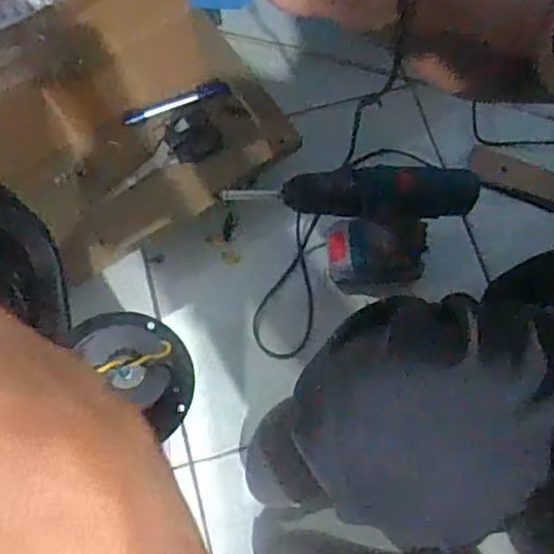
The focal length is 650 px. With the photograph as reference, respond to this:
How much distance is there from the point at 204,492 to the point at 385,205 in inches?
15.17

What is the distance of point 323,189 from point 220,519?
1.274 ft

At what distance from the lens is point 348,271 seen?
2.541 ft

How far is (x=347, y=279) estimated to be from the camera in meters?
0.78

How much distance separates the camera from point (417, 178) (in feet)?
2.00

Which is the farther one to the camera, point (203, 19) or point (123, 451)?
point (203, 19)

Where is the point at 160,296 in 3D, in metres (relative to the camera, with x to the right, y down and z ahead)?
(-0.143, 0.023, 0.799)

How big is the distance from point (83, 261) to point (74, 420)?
1.954 feet

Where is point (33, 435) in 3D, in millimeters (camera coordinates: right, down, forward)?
(-50, 33, 137)

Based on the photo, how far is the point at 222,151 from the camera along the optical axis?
0.76 metres

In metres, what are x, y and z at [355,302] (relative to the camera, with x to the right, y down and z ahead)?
(0.099, 0.032, 0.811)

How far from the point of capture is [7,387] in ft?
0.46

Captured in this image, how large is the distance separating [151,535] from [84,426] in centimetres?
2.9

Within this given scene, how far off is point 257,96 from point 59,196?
0.27 metres

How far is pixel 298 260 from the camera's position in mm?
803

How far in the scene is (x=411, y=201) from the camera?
61.4cm

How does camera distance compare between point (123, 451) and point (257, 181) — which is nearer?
point (123, 451)

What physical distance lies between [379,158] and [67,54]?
40.6cm

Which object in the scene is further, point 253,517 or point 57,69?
point 253,517

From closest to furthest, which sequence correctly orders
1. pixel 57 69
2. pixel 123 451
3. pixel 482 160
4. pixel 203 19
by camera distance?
pixel 123 451
pixel 57 69
pixel 203 19
pixel 482 160

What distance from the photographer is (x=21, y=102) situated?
0.68 metres

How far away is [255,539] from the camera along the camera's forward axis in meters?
0.72

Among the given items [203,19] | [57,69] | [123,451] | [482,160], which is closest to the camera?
[123,451]
